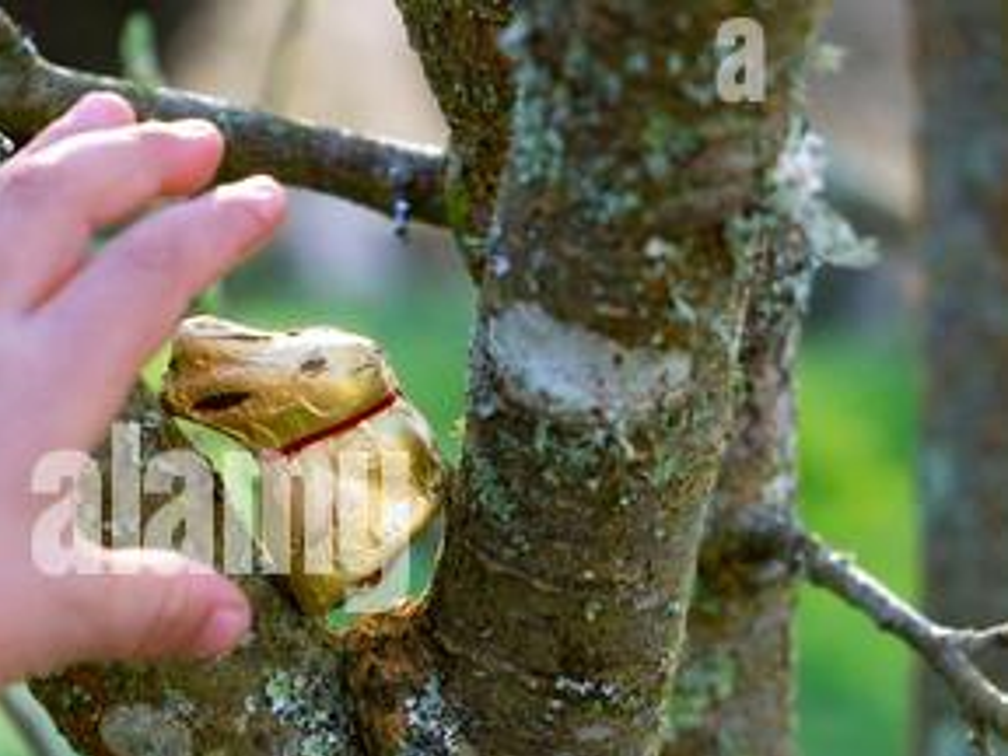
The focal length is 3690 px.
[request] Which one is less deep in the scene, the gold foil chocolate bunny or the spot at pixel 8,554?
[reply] the spot at pixel 8,554
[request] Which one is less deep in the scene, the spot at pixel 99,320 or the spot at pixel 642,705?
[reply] the spot at pixel 99,320
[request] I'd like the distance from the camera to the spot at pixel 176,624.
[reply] approximately 26.3 inches
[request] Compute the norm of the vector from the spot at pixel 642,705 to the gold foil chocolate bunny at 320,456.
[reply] approximately 3.3 inches
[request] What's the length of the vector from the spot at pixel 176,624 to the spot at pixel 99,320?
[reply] approximately 2.3 inches
